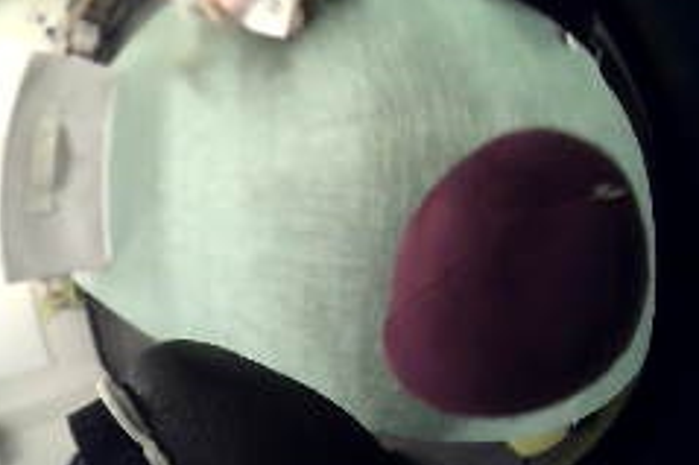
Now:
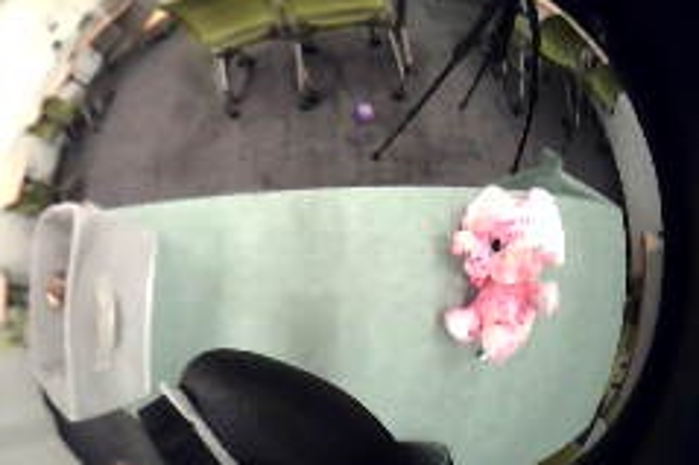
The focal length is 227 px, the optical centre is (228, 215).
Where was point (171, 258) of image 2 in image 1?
[128, 85]
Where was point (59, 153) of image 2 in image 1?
hidden
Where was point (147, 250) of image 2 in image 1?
[105, 88]
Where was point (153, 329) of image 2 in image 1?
[114, 175]
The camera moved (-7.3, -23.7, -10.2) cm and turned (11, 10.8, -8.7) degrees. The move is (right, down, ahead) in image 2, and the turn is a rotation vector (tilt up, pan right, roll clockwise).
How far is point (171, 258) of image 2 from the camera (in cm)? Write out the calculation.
In image 1: (128, 85)
Lens distortion: too large to triangulate
Estimated depth ≈ 39.3 cm
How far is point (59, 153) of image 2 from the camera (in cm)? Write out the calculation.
In image 1: hidden, so can't triangulate
Estimated depth ≈ 246.4 cm
